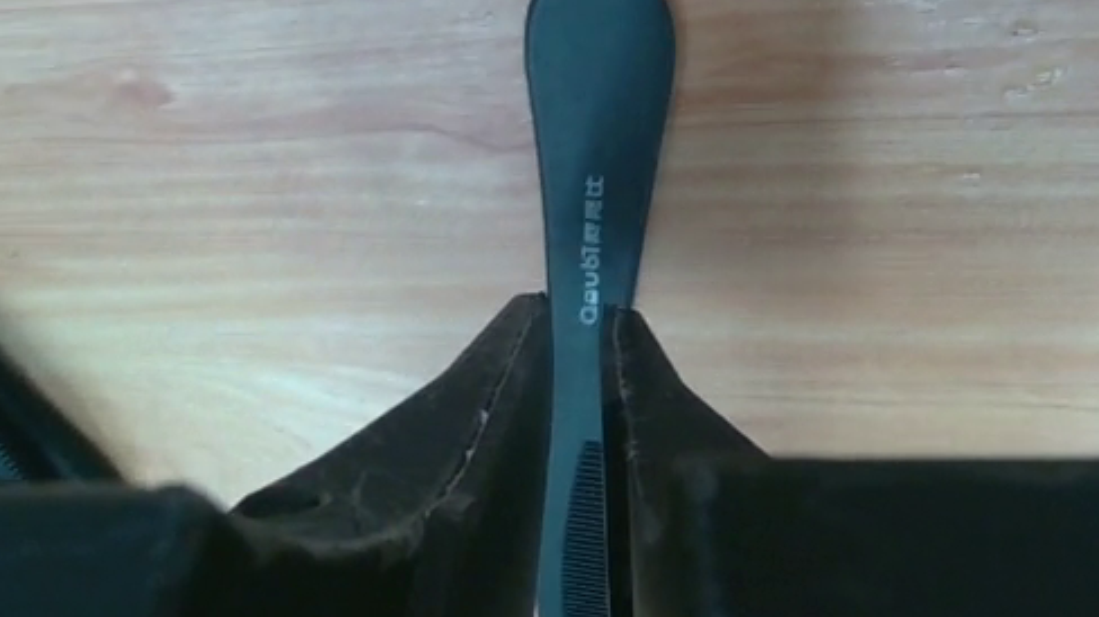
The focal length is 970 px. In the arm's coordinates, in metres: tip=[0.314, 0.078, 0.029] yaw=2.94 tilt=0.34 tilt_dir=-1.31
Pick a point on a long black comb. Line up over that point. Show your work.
Long black comb: pixel (597, 7)
Going straight down, the gripper lands at: (581, 294)
Gap right in the picture ≈ 0.003 m
Gap up in the picture ≈ 0.046 m
Picture right, in the arm's axes = (cos(yaw), sin(yaw)) = (cos(2.94), sin(2.94)) = (-0.980, 0.200)
Picture up, in the arm's axes = (-sin(yaw), cos(yaw)) = (-0.200, -0.980)
Move = gap right × picture right + gap up × picture up = 0.003 × (-0.980, 0.200) + 0.046 × (-0.200, -0.980) = (-0.012, -0.044) m
Target = tip + move = (0.314, 0.078) + (-0.012, -0.044) = (0.302, 0.034) m
Length of the move = √((-0.012)² + (-0.044)²) = 0.046 m
Lined up already (within 0.02 m)? 0.046 ≥ 0.02, so no
